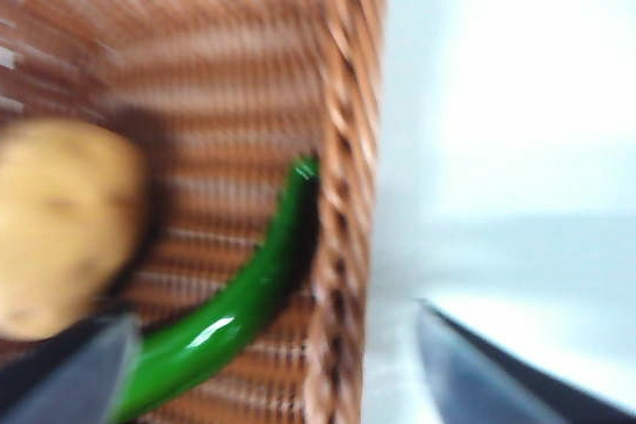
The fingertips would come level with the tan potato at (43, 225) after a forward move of 7 centimeters.
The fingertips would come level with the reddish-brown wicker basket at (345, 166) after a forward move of 3 centimeters.
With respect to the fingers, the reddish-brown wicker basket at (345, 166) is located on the right.
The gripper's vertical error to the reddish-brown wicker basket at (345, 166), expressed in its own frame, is 3 centimeters up.
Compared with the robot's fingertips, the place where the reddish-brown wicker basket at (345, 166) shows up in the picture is higher.
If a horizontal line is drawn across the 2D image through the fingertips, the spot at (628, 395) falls below it.
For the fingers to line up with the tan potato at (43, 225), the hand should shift 8 centimeters to the left.
